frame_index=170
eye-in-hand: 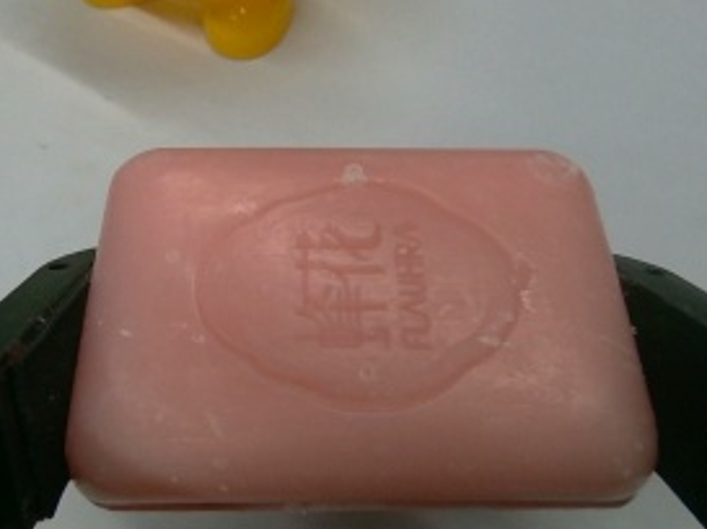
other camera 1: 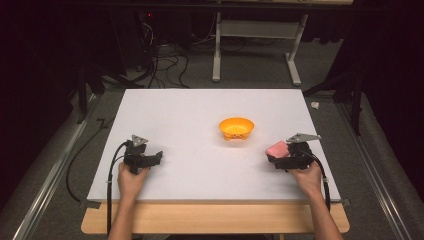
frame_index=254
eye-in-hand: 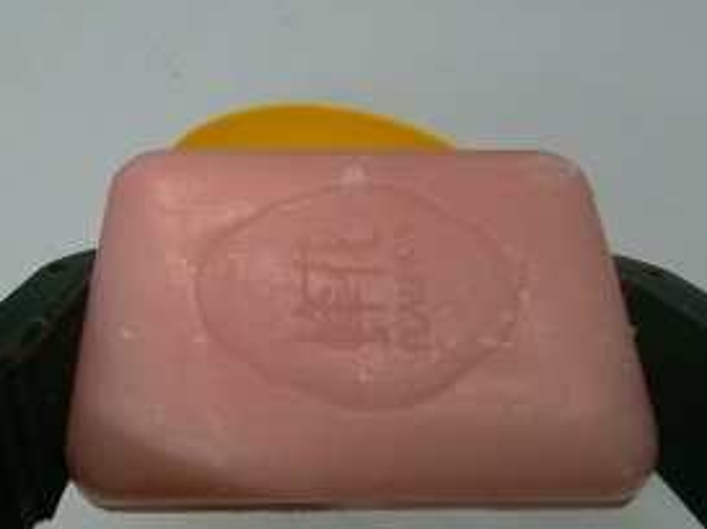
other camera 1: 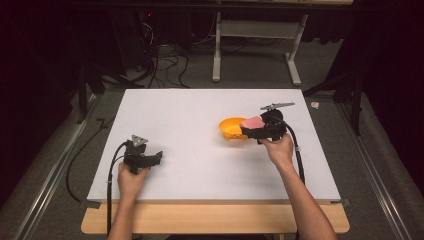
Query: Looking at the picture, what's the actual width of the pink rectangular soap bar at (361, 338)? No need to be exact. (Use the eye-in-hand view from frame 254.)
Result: 51 mm
